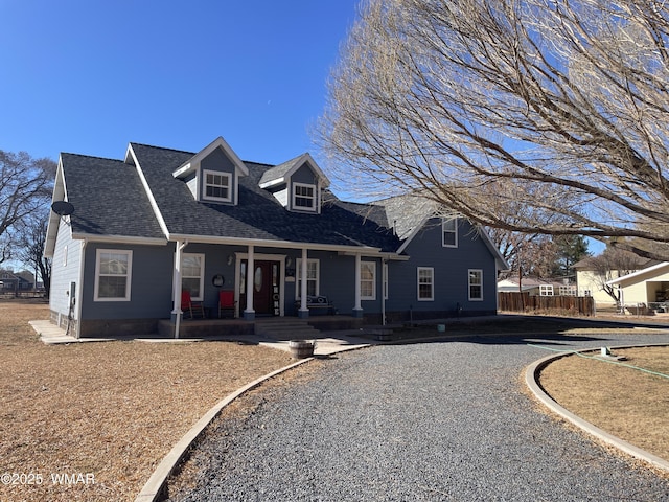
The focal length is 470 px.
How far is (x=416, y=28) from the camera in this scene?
6473 millimetres

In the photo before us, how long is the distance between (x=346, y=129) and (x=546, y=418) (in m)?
5.09

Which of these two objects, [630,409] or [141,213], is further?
[141,213]

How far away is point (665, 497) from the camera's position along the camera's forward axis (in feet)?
12.3

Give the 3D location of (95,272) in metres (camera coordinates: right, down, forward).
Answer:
(-6.72, 0.60, 13.15)

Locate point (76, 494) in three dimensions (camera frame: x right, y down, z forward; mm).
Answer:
(-1919, 1810, 3479)

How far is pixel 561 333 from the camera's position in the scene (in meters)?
16.4

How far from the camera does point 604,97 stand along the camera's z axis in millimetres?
5918

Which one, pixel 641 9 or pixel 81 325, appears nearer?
pixel 641 9

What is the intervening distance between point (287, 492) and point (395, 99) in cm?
531

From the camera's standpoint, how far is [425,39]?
255 inches

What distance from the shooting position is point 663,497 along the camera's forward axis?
12.3 feet

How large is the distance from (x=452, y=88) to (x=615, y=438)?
4740 millimetres

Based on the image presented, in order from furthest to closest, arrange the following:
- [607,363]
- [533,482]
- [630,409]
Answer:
[607,363] > [630,409] > [533,482]

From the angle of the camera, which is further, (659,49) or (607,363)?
(607,363)

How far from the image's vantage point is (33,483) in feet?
12.0

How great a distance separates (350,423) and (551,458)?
2.11 meters

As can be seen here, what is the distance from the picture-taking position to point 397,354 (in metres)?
10.8

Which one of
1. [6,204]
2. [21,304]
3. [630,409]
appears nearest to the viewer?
[630,409]

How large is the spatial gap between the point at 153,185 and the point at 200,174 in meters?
1.56

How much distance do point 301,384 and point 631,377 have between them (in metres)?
6.09

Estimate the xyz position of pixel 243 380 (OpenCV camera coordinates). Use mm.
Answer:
(-1498, 2115, 7652)

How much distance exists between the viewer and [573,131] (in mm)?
6074
